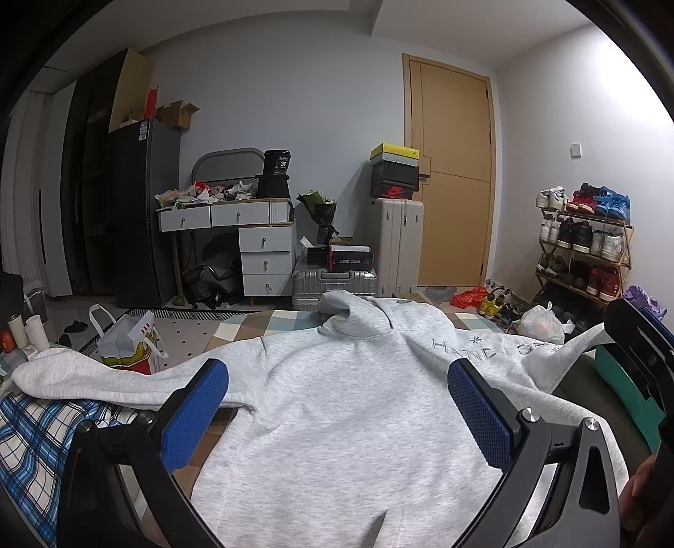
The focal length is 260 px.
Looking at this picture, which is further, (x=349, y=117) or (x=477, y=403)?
(x=349, y=117)

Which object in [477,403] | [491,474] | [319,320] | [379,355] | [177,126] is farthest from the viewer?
[177,126]

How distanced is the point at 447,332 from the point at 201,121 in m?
2.196

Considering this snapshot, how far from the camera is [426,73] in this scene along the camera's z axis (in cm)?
153.2

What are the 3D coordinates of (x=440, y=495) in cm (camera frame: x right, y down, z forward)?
(11.3, 22.8, 19.9)

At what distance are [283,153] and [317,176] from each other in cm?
46.5

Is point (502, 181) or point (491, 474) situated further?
point (502, 181)

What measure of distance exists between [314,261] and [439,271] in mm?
1222

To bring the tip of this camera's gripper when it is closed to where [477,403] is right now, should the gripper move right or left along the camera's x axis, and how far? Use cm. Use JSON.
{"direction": "right", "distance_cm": 5.3}

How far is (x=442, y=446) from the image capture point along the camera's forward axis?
10.68 inches

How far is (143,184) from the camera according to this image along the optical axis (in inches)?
49.29

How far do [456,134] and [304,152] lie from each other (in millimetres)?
1276

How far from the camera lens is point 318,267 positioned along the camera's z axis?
1.402m

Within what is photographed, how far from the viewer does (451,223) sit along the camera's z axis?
1.990 meters

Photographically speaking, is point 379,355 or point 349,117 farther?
point 349,117

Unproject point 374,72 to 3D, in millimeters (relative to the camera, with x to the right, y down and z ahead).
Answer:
(294, -1714, 1525)

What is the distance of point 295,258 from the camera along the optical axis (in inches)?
63.95

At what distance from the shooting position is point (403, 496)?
0.205 m

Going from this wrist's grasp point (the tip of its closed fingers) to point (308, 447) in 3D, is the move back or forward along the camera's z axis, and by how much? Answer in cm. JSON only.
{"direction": "forward", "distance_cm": 14.0}

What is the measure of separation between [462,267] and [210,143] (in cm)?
235.9

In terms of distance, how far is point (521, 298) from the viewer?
5.422ft

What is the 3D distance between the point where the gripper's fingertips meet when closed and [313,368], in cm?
31.6

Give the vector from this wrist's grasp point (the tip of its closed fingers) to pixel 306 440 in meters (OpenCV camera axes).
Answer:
(-0.037, 0.155, 0.150)

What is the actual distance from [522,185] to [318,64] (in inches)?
74.45

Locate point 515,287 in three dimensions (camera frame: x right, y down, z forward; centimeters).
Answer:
(146.7, -0.2, 177.7)

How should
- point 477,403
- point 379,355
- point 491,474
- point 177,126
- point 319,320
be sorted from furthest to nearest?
point 177,126, point 319,320, point 379,355, point 491,474, point 477,403

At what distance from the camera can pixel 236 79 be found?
1453 mm
